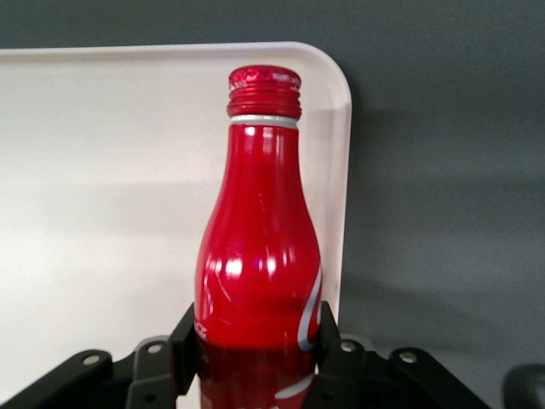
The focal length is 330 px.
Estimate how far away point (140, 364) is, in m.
0.098
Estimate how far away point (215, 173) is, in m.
0.206
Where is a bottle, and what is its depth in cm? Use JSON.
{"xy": [258, 277], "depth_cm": 10.7}
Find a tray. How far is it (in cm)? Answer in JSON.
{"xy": [114, 131], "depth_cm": 21.5}
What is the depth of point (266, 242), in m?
0.108
